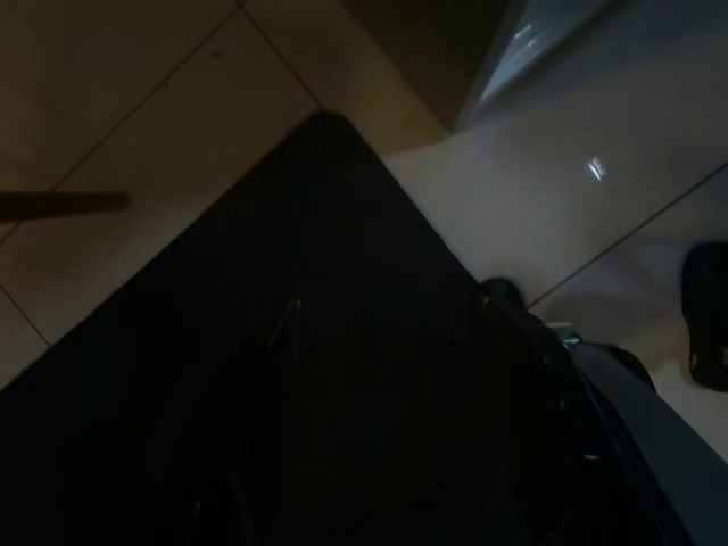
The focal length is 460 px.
**Question:** Report the depth value at the surface at <312, 71>.
**Answer:** 0.612 meters.

**Question:** camera to the surface at <15, 273> longer than camera to the surface at <394, 228>? Yes or no?
**Answer:** Yes.

**Question:** Identify the one closer to the camera: the surface at <473, 155> or the surface at <96, 133>.
**Answer:** The surface at <473, 155>.

